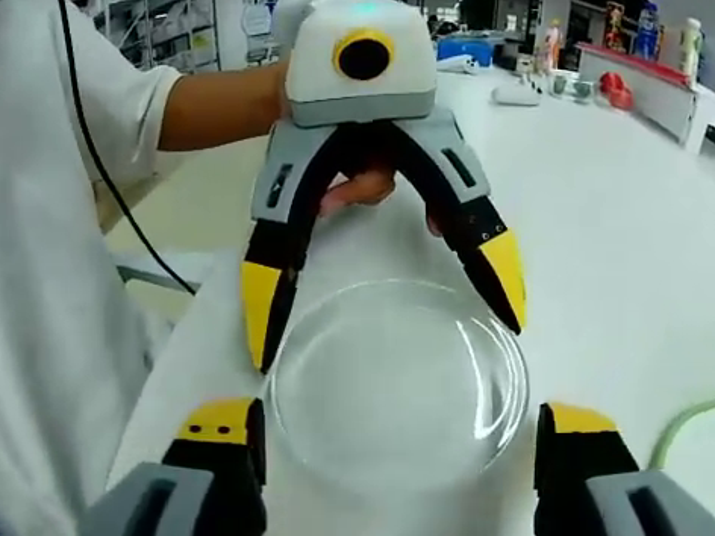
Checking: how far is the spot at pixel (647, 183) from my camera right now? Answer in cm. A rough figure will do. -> Looks like 26 centimeters.
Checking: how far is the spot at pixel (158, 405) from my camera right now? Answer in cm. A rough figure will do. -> Looks like 13 centimeters.
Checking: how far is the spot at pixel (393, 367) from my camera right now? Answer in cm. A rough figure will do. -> Looks like 14 centimeters.
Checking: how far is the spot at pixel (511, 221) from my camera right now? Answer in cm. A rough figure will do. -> Looks like 22 centimeters.
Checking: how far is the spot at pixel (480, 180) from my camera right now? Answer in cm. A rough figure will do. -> Looks like 15 centimeters.
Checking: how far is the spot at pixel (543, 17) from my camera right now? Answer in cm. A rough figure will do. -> Looks like 395 centimeters.
